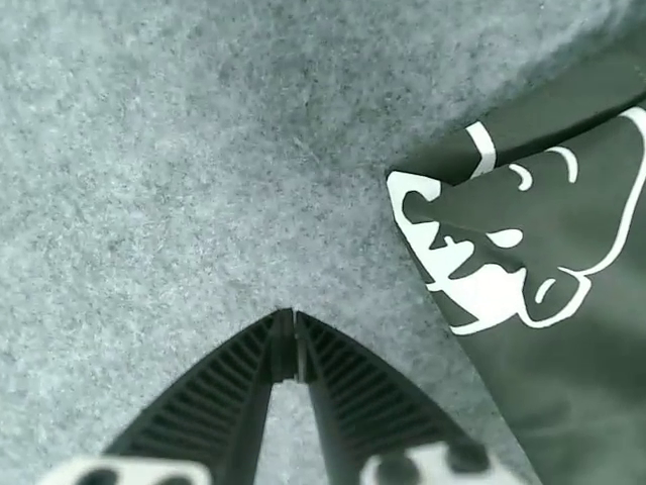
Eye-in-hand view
Give the depth of the spot at (212, 40) relative to the camera. Use cm.

16.8cm, roughly.

Does the spot at (351, 60) lie beyond 8cm of the camera? (Y/N)

Y.

Can you estimate how far the spot at (351, 60) is from the spot at (101, 240) (cm)?

Close to 12.3cm.

The spot at (169, 461) and the spot at (101, 240): which one is nearer to the camera?

The spot at (169, 461) is nearer the lens.

Work out which of the spot at (447, 468) and the spot at (66, 292) is closer to the camera.

Pretty sure it's the spot at (447, 468).

